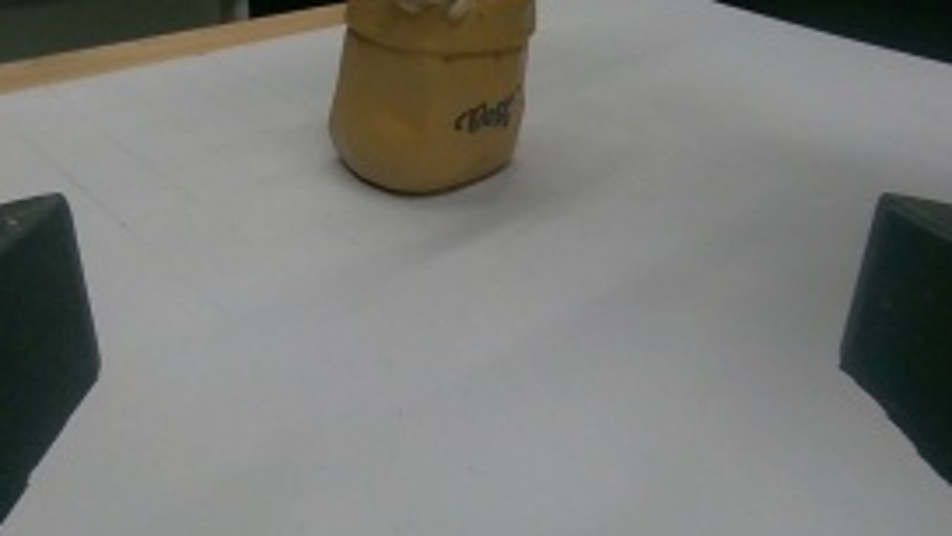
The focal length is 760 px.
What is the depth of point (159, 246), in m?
0.274
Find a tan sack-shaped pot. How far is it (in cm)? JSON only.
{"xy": [428, 99], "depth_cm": 29.3}
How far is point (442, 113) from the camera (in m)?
0.296
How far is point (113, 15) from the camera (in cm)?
171.6
